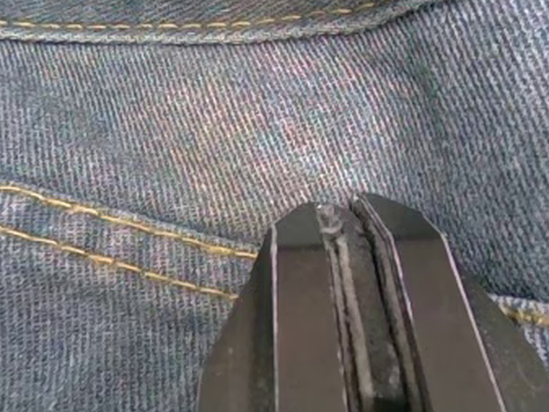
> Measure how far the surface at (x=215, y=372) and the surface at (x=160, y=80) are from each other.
around 0.063 m
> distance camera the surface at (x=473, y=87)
around 0.089 m
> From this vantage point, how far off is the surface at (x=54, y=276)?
around 0.098 m
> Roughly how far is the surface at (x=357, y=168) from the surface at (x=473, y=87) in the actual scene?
around 0.022 m
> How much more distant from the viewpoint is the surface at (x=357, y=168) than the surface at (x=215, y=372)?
around 0.038 m
